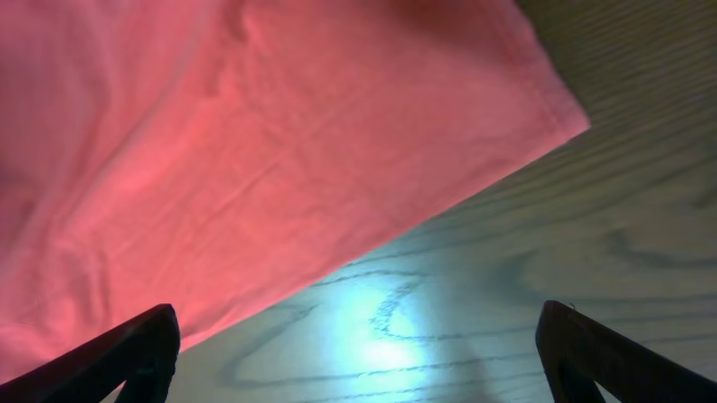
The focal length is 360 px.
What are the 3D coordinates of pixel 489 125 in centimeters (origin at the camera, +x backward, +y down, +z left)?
(-23.8, -4.9, -8.8)

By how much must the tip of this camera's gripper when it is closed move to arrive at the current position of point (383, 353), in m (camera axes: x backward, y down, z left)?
(-0.181, 0.082, -0.022)

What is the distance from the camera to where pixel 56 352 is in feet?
1.067

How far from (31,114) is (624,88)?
1.416 ft

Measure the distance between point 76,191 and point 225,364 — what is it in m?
0.187

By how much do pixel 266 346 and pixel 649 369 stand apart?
10.77 inches

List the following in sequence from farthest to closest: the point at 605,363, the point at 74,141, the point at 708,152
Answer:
the point at 74,141 > the point at 708,152 > the point at 605,363

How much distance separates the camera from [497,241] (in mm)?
249

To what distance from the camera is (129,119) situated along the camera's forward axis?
277 mm

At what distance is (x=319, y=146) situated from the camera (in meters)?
0.258

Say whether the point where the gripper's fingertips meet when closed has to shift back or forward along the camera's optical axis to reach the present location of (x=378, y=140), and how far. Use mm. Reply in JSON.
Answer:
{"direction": "forward", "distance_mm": 156}

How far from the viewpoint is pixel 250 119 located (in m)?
0.262

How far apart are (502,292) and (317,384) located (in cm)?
16.1

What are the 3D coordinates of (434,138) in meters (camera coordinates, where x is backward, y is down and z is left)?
(-0.245, -0.041, -0.053)

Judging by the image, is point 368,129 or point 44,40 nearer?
point 368,129

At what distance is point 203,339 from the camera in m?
0.299

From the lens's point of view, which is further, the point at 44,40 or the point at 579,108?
the point at 44,40

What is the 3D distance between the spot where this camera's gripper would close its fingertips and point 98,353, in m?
0.056

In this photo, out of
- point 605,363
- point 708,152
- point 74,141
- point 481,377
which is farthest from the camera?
point 74,141

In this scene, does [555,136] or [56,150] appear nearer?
[555,136]

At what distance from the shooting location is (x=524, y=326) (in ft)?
0.840

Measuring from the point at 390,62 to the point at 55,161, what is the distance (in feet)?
0.917

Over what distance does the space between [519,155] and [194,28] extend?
0.795 feet

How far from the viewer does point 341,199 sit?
262mm

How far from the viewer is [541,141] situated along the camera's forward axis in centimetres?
23.5

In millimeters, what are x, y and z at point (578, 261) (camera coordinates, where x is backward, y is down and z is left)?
(-243, 42, -150)

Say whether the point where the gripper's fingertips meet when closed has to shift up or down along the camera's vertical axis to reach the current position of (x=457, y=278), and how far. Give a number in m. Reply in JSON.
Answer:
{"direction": "down", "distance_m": 0.021}
